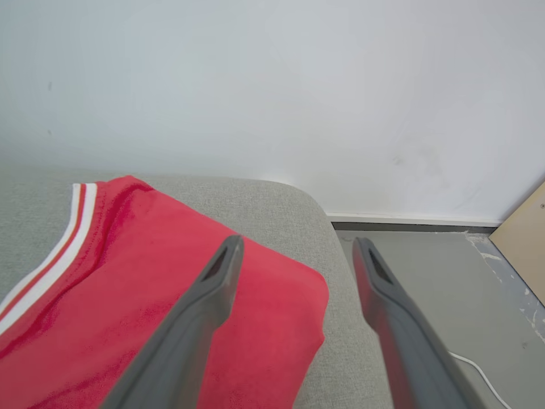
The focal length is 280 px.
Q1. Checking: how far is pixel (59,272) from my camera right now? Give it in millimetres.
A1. 192mm

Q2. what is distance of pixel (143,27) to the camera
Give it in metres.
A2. 0.471m

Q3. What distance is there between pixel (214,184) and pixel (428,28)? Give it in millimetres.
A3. 522mm

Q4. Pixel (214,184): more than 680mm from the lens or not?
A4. no

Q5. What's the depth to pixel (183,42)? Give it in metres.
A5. 0.493m

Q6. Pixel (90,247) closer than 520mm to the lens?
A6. yes

